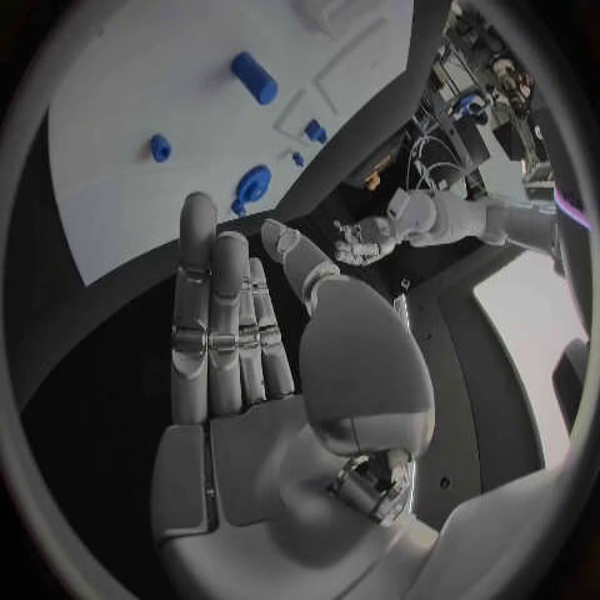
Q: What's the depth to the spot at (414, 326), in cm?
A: 213 cm
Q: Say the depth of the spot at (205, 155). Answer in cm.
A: 14 cm
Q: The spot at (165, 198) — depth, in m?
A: 0.14 m
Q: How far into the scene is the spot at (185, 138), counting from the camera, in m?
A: 0.10 m
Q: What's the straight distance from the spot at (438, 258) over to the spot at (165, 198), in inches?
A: 129 in
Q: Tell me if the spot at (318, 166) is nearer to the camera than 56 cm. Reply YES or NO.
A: YES
